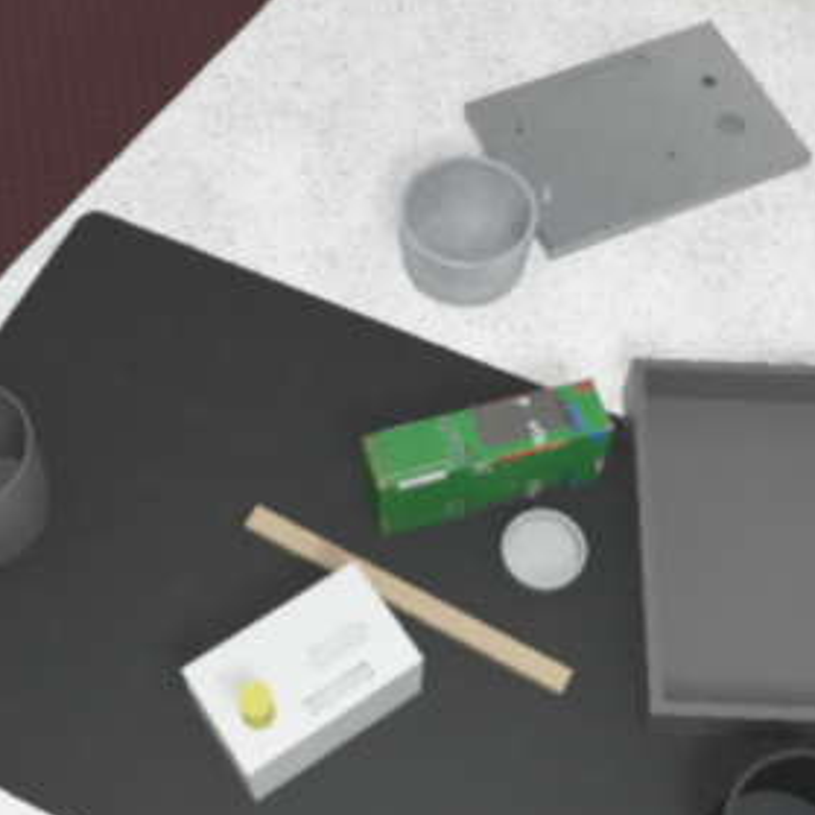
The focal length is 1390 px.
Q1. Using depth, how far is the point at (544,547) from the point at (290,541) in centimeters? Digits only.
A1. 16

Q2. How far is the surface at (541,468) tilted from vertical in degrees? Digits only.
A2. 0

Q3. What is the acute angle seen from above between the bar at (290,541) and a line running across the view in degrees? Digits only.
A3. 29

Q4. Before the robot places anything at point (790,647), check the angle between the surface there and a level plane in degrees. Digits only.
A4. 0

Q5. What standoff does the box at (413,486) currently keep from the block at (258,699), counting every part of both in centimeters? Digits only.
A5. 4

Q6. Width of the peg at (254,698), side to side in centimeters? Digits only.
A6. 2

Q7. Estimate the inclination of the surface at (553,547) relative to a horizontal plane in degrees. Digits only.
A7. 1

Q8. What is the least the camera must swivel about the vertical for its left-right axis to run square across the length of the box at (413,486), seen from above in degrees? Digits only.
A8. 72

